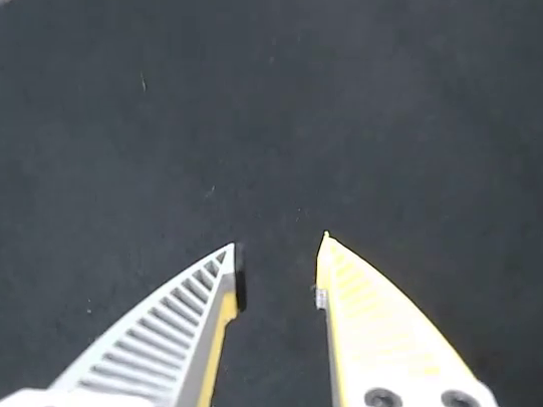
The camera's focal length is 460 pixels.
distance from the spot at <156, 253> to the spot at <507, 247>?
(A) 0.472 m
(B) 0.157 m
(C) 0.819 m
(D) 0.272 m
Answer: (B) 0.157 m
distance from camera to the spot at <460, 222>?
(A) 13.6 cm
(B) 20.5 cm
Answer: (B) 20.5 cm
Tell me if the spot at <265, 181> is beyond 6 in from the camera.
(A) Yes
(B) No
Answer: (A) Yes
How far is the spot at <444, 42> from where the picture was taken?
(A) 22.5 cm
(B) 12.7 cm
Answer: (A) 22.5 cm
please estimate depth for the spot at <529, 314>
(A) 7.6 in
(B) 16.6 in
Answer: (A) 7.6 in
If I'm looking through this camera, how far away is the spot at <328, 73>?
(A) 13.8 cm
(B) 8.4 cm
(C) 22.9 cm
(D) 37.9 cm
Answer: (C) 22.9 cm
